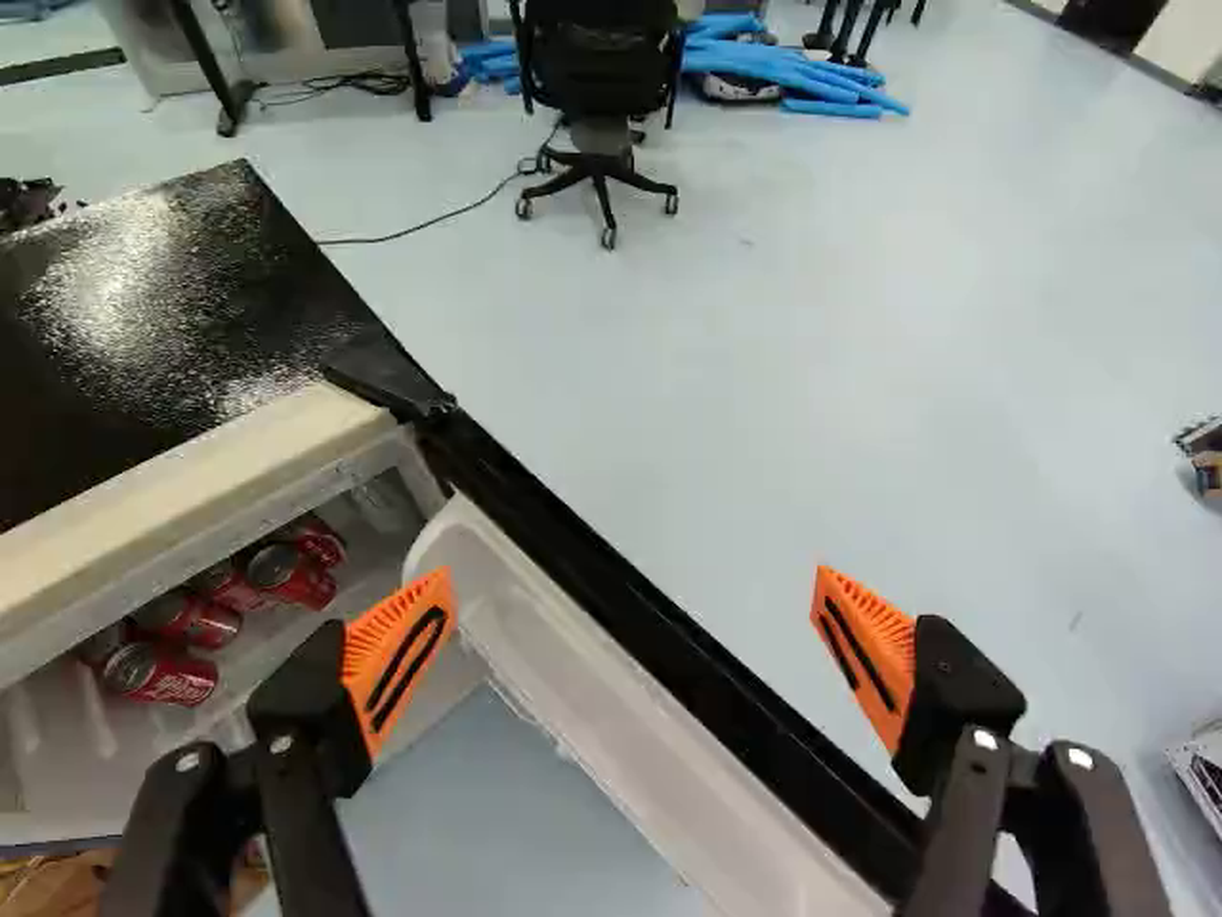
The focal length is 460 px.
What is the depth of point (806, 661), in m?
1.018
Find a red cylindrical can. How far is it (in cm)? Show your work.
Pixel: (146, 669)
Opposite edges: (156, 700), (163, 649)
Apparent size = √((163 - 156)² + (700 - 649)²) = 51 px
Physical size ≈ 5.5 cm
Distance from the camera = focal length × physical size / apparent size = 460 × 5.5 / 51 = 49.6 cm
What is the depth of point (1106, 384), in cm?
157.9
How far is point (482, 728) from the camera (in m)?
0.895
